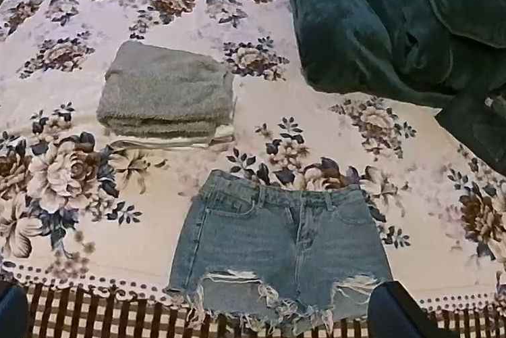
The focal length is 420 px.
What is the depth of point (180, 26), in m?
1.321
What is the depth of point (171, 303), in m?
0.764
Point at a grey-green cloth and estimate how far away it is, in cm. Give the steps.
Location: (157, 92)
Endpoints: (104, 82), (232, 108)
Size in pixels = √((232 − 104)² + (108 − 82)²) = 131 px
Real size ≈ 30.4 cm
Depth = focal length × real size / size in pixels = 420 × 30.4 / 131 = 97.5 cm
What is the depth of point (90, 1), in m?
1.435
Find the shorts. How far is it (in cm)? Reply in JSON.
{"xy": [269, 257], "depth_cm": 82.4}
